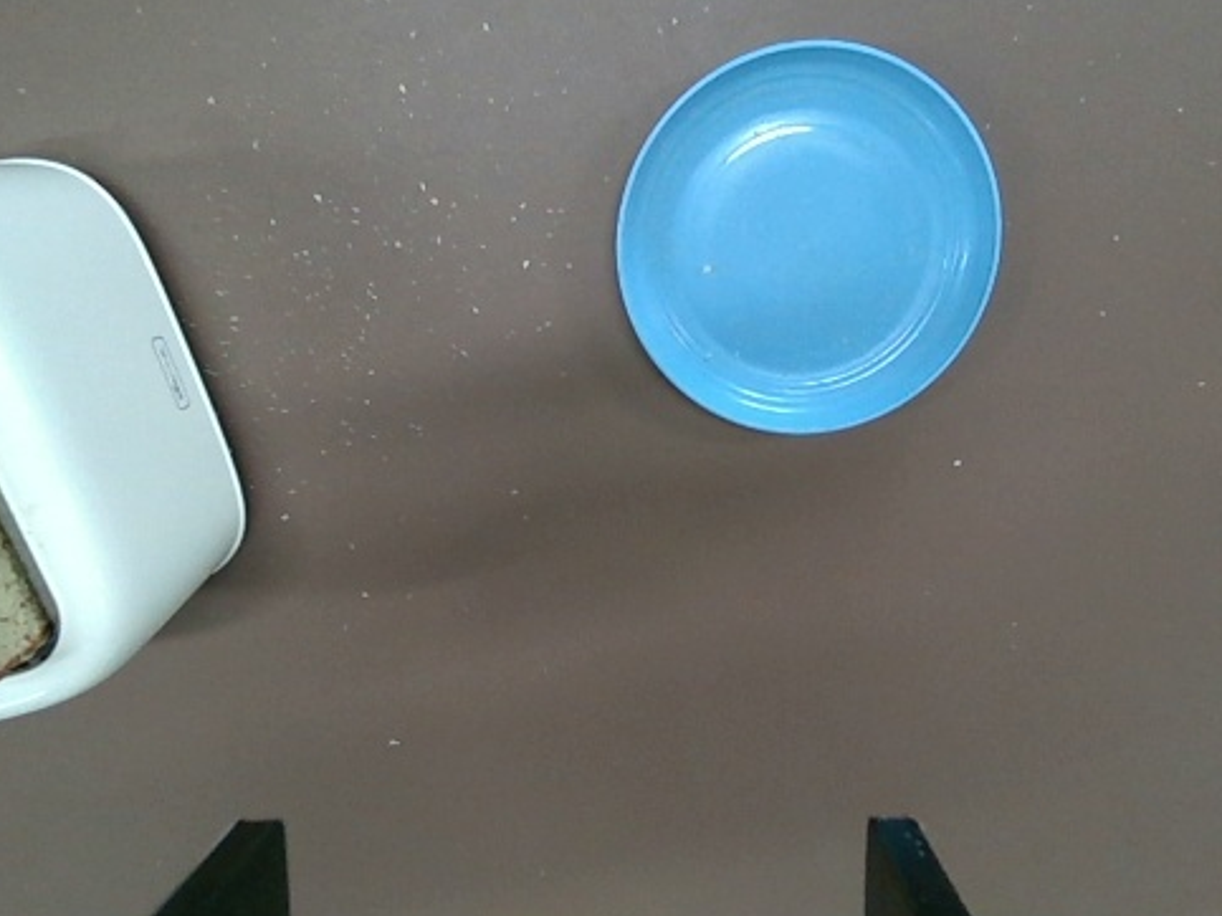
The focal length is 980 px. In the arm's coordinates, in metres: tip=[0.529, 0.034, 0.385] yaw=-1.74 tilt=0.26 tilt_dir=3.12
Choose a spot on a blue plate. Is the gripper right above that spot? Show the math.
Blue plate: pixel (813, 203)
Spot straight below the gripper: (596, 341)
Offset right in the picture ≈ 0.116 m
Offset up in the picture ≈ 0.071 m
Picture right, in the arm's axes = (cos(yaw), sin(yaw)) = (cos(-1.74), sin(-1.74)) = (-0.168, -0.986)
Picture up, in the arm's axes = (-sin(yaw), cos(yaw)) = (0.986, -0.168)
Move = offset right * picture right + offset up * picture up = 0.116 * (-0.168, -0.986) + 0.071 * (0.986, -0.168) = (0.051, -0.126) m
Target = tip + move = (0.529, 0.034) + (0.051, -0.126) = (0.580, -0.092) m
Length of the move = sqrt(0.051^2 + (-0.126)^2) = 0.136 m
Lined up (within 0.02 m)? 0.136 >= 0.02, so no
